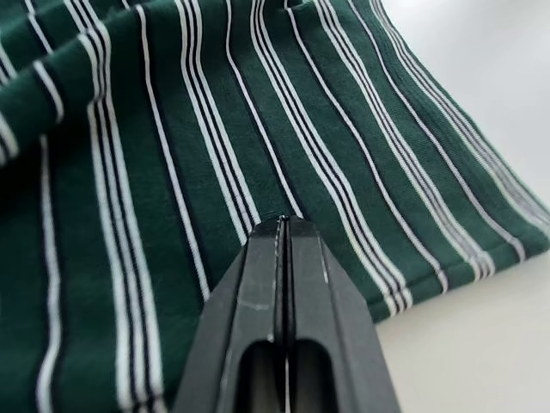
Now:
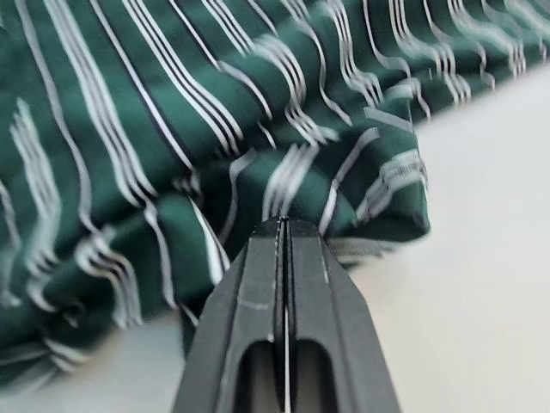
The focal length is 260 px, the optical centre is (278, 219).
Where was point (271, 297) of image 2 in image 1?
on the gripper
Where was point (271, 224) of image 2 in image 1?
on the gripper
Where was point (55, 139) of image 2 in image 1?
out of view
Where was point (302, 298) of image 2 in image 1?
on the gripper
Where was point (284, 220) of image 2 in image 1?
on the gripper
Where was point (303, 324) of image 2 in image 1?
on the gripper
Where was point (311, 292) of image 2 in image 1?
on the gripper
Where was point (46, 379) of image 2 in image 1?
out of view
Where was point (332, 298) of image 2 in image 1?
on the gripper
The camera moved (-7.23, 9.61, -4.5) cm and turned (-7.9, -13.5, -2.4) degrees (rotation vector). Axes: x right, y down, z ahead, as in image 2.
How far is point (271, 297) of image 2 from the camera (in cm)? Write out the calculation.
Same point in image 1: it moves with the camera, so can't triangulate
Estimated depth ≈ 6.0 cm
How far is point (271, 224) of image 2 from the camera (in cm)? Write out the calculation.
Same point in image 1: it moves with the camera, so can't triangulate
Estimated depth ≈ 8.2 cm
